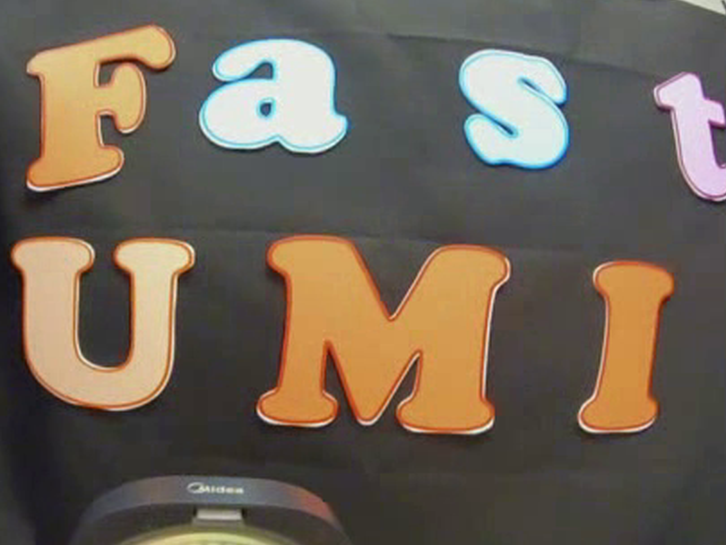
what is distance between the surface at 561,121 and the surface at 520,112
1. 3 inches 2. 6 inches 3. 1 inch 4. 12 inches
Answer:
1. 3 inches
The surface at 626,97 — depth?
1. 35 inches 2. 66 inches 3. 18 inches
Answer:
1. 35 inches
What is the Euclidean distance between the surface at 626,97 and the surface at 275,221?
1. 45 inches 2. 15 inches 3. 26 inches
Answer:
3. 26 inches
Estimate depth: the surface at 275,221.
1. 34 inches 2. 109 inches 3. 61 inches 4. 19 inches
Answer:
1. 34 inches
So how far away from us is the surface at 520,112 in this picture?
1. 56 inches 2. 35 inches 3. 22 inches 4. 13 inches
Answer:
2. 35 inches
The surface at 561,121 — depth?
1. 61 inches 2. 35 inches 3. 107 inches
Answer:
2. 35 inches
